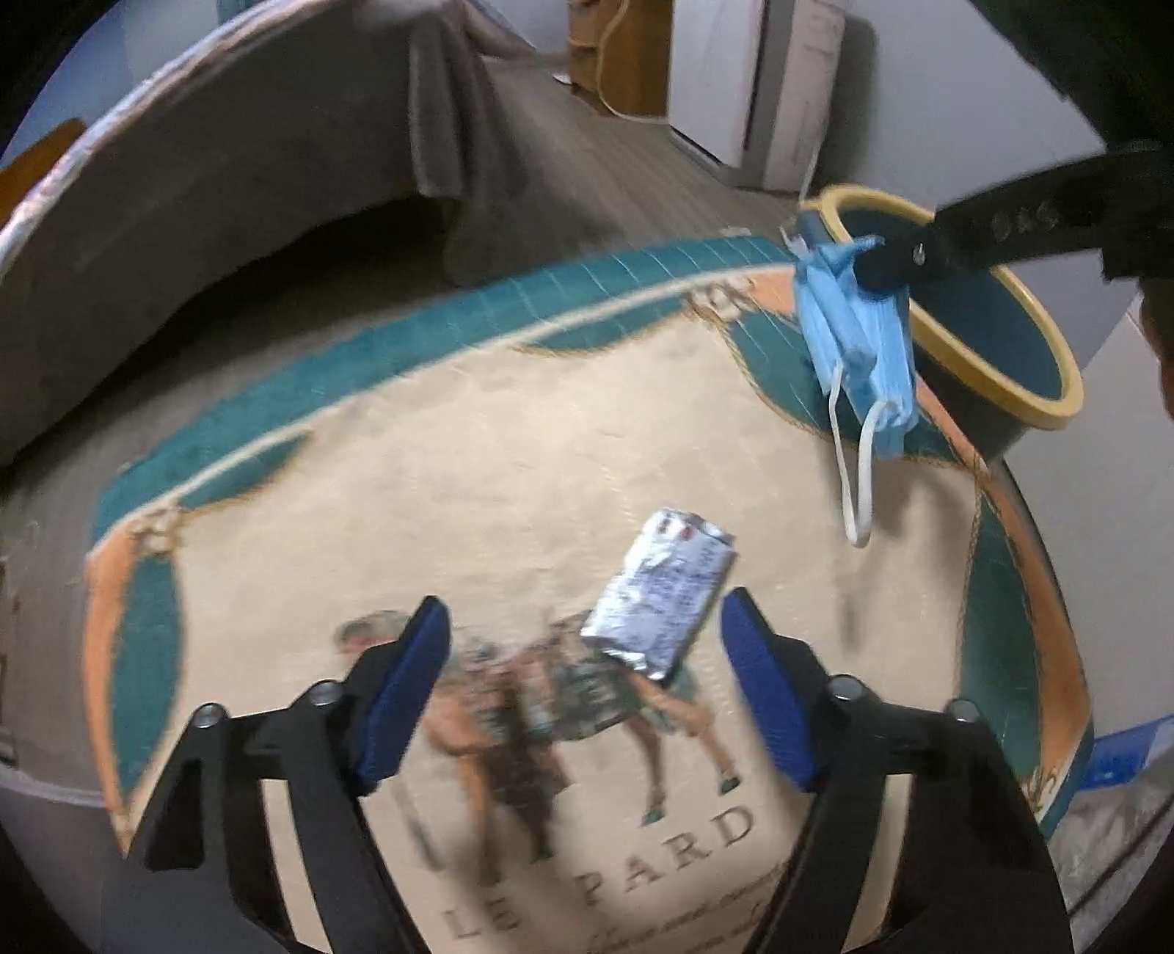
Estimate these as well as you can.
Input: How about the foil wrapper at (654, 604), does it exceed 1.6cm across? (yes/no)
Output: yes
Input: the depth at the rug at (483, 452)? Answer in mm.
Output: 181mm
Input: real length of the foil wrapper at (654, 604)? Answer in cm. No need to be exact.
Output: 6cm
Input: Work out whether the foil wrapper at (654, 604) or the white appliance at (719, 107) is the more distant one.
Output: the white appliance
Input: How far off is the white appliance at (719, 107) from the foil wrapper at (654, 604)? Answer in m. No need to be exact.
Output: 1.05m
